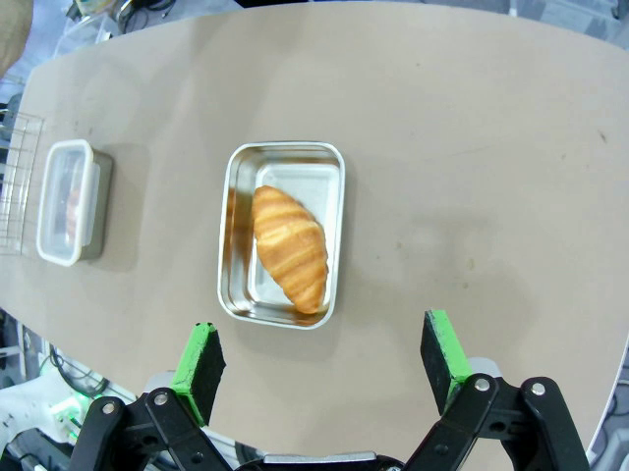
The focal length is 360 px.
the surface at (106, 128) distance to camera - 49 cm
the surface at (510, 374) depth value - 33 cm
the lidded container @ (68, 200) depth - 51 cm
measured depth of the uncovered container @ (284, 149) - 37 cm
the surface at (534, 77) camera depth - 32 cm
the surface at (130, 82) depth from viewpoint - 48 cm
